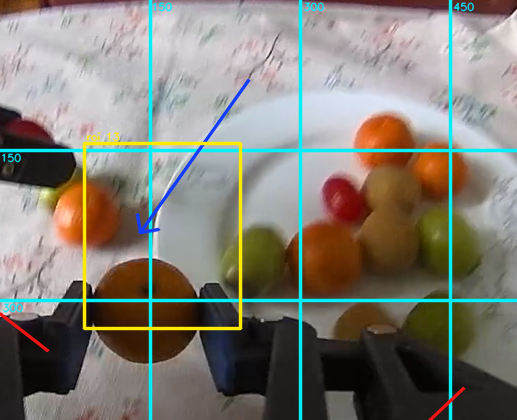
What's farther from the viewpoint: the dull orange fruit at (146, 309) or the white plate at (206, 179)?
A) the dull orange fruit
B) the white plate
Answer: B
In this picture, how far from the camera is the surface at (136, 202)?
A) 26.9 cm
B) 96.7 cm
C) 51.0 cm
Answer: A
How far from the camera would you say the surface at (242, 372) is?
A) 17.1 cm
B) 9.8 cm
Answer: B
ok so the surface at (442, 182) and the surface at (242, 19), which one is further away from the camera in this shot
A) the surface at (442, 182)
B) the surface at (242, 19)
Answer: B
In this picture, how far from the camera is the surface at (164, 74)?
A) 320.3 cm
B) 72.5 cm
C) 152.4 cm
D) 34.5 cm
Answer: D
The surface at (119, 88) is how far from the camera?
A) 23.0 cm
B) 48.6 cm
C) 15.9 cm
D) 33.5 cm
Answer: D
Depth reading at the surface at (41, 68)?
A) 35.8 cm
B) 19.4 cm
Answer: A
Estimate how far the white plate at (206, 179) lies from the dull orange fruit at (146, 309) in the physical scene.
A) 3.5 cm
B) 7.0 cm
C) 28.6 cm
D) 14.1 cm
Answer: D
